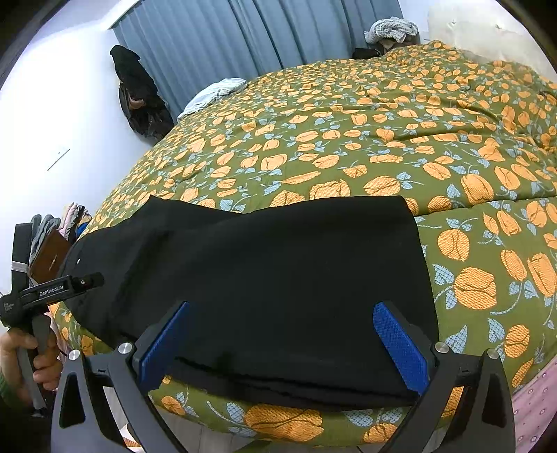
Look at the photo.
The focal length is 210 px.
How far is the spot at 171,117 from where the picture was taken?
roughly 202.9 cm

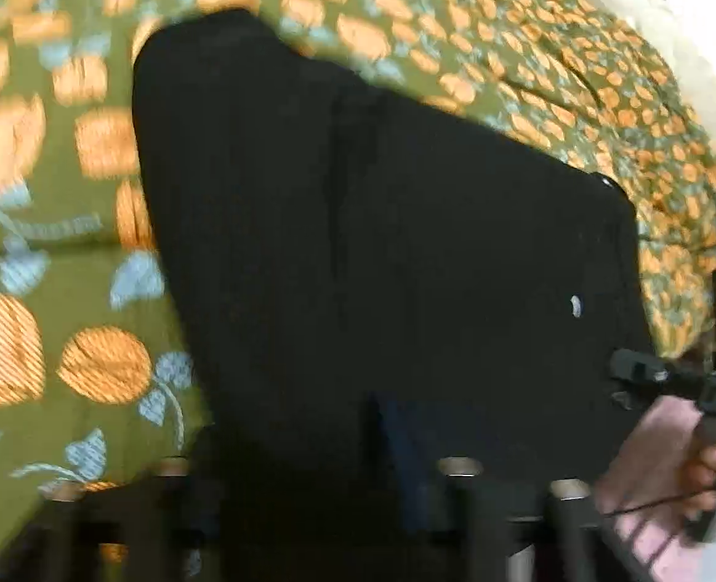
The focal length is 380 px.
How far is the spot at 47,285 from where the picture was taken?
roughly 10.4 cm

